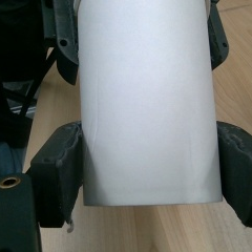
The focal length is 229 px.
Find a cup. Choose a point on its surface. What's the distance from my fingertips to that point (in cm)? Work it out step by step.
Where the fingertips would meet: at (146, 139), depth ≈ 11.2 cm
Cup: at (148, 105), depth ≈ 7.9 cm
Ahead = object depth - fingertip depth = 7.9 - 11.2 = -3.3 cm
Right of the fingertips ≈ -0.2 cm
Down from the fingertips ≈ -1.4 cm
Distance = √(ahead² + right² + down²) = √((-3.3)² + (-0.2)² + (-1.4)²) = 3.6 cm
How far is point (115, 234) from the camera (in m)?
0.19
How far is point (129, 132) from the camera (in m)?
0.08
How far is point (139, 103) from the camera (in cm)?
8.0
